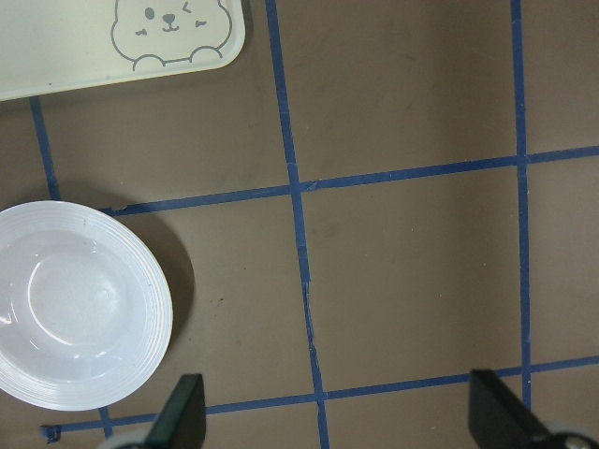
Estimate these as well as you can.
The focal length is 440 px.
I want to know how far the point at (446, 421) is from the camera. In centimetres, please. 50.3 cm
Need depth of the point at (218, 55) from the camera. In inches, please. 16.6 in
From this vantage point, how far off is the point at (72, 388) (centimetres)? 46.0 cm
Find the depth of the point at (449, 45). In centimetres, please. 42.7 cm
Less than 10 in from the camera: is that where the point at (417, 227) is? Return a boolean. false
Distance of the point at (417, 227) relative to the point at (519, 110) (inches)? 6.1 in
